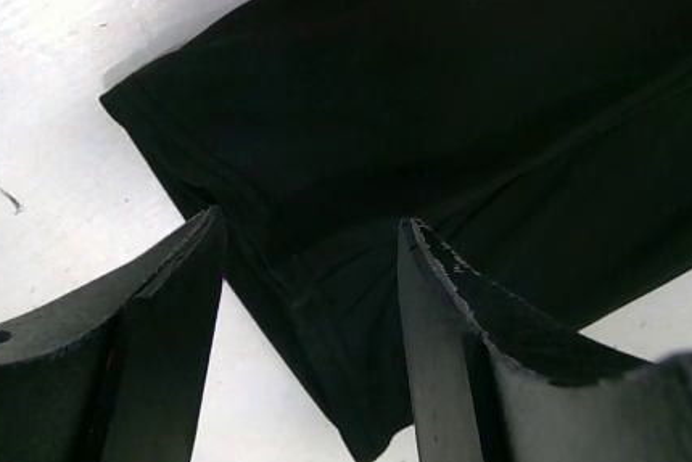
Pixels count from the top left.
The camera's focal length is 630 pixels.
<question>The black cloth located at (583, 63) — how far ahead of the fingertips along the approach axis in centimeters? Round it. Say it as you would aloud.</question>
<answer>Eleven centimetres</answer>
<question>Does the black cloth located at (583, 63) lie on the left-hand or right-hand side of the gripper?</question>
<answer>Right</answer>
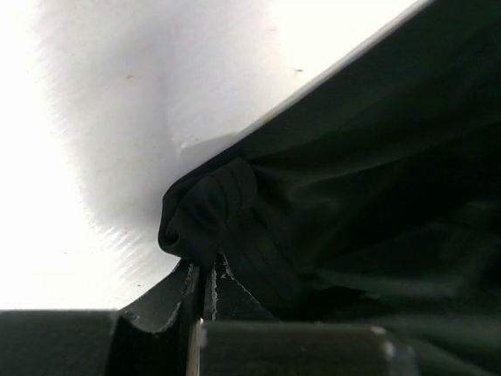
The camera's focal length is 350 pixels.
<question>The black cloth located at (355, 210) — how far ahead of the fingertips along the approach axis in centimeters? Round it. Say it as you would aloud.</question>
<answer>Three centimetres</answer>
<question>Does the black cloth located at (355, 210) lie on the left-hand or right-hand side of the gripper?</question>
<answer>Right</answer>
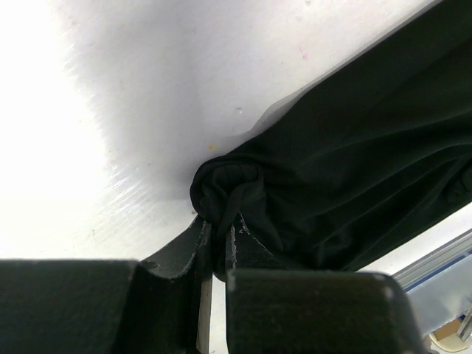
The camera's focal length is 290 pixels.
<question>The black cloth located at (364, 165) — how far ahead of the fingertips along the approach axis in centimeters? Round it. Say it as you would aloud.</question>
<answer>Four centimetres</answer>
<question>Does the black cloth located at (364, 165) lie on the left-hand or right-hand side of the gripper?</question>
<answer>Right</answer>
